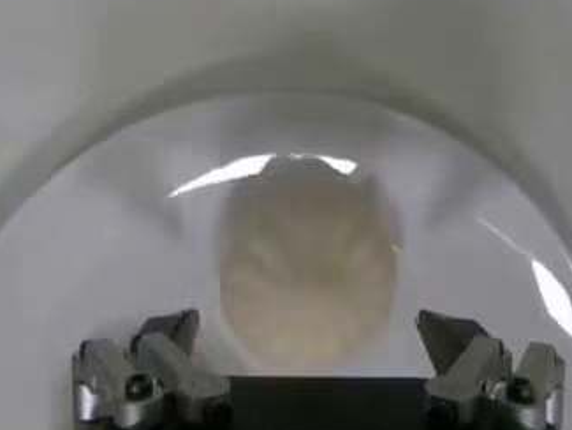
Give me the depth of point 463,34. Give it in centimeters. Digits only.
28.7
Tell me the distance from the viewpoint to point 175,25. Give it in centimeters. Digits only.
27.0
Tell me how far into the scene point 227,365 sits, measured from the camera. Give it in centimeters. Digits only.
27.2
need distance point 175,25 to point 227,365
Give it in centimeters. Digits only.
16.2
